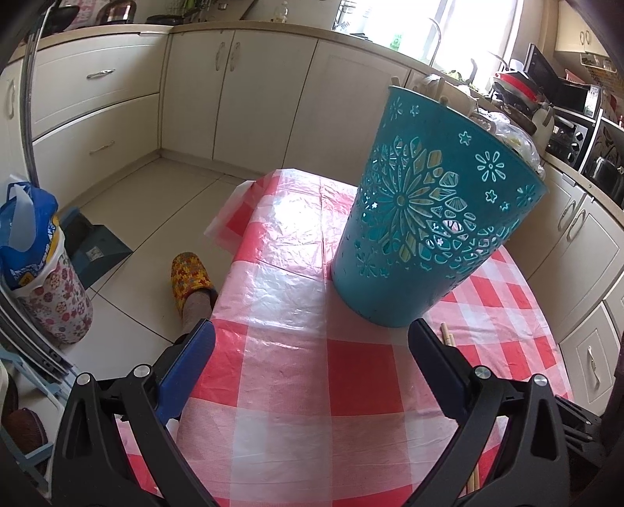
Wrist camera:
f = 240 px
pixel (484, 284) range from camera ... 11 in
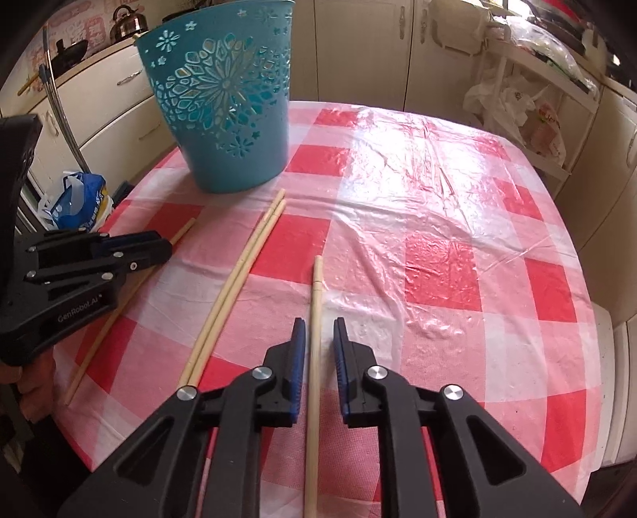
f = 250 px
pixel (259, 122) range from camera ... 6 in
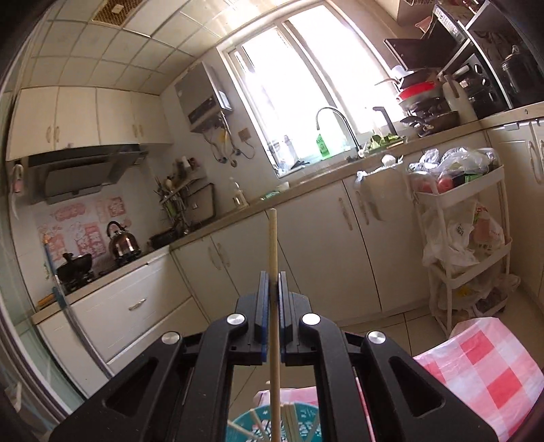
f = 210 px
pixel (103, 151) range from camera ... 41 in
